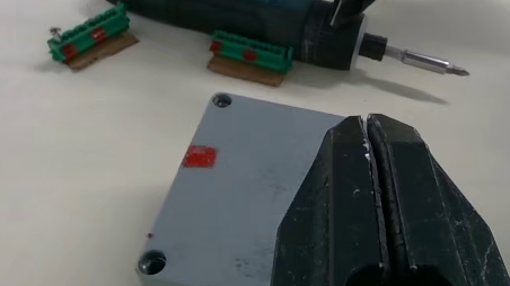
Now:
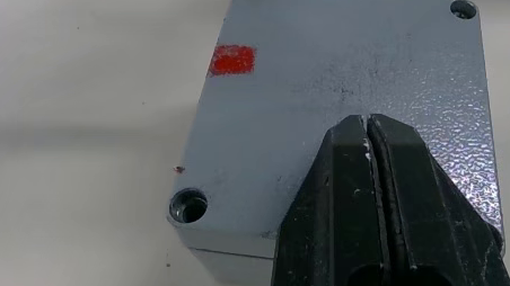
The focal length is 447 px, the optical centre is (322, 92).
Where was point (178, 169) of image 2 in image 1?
[149, 235]
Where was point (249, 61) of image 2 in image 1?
[212, 159]
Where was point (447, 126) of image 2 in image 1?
hidden
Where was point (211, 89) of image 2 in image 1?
[182, 178]
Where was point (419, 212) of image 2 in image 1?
on the gripper
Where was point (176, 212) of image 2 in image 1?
[143, 266]
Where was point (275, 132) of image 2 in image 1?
[223, 213]
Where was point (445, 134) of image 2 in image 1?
hidden
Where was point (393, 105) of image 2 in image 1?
hidden
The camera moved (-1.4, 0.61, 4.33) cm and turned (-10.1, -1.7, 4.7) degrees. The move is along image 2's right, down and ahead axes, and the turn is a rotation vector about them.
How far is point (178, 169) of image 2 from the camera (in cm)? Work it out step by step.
Match in image 1: (149, 235)
Lens distortion: small
Without the rotation = (149, 235) rotated by (10.1, 1.7, -4.7) degrees = (179, 163)
Shift in y = 163 - 169 = -6 px, too small to triangulate
Depth: about 9.3 cm
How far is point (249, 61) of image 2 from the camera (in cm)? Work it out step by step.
Match in image 1: (212, 159)
Lens distortion: small
Without the rotation = (212, 159) rotated by (10.1, 1.7, -4.7) degrees = (230, 88)
Shift in y = 88 - 61 = 27 px
Pixels from centre = 88 - 92 = -4 px
Depth = (focal length * move down - pixels from centre * move ahead) / shift = (447 * 0.61 - (-4) * 4.33) / 27 = (272.67 - (-17.32)) / 27 = 289.99 / 27 = 10.7 cm
